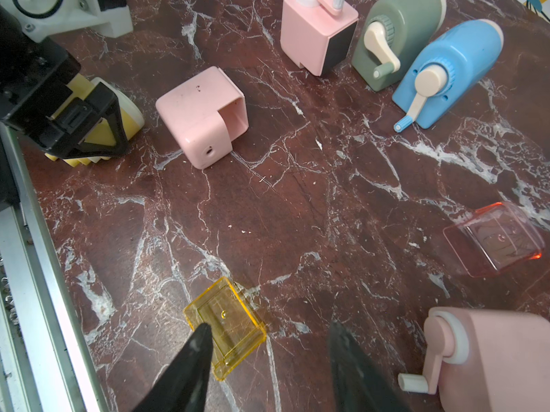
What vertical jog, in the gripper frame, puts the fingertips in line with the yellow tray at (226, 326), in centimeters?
Down by 10.4 centimeters
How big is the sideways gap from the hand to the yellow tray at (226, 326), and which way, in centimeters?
Left by 4.1 centimeters
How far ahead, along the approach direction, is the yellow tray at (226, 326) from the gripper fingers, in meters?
0.082 meters
